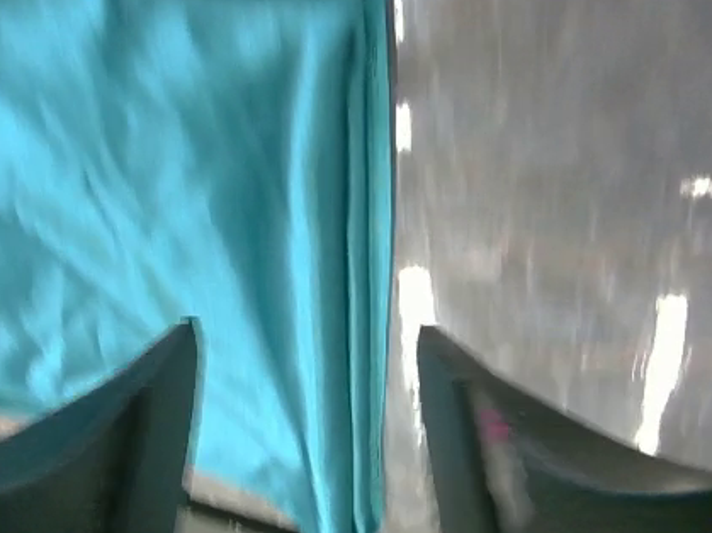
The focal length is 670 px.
> The spot at pixel (333, 389) or the spot at pixel (412, 187): which one is farther away from the camera?
spot at pixel (333, 389)
> The spot at pixel (240, 241) or the spot at pixel (587, 460): which one is farther away from the camera?
spot at pixel (240, 241)
> The spot at pixel (245, 350) or the spot at pixel (85, 155): which one is farther away from the camera?
spot at pixel (245, 350)
> How far is the spot at pixel (614, 306) from me, looking through this camera? I need it in mm. Digits only.
183
> The spot at pixel (614, 306) to the spot at pixel (412, 187), how far? I need it in mm. Digits only.
63
> Measure how far the spot at pixel (333, 389) and the spot at pixel (85, 155) are from each other. I need it in mm. Digits only.
114
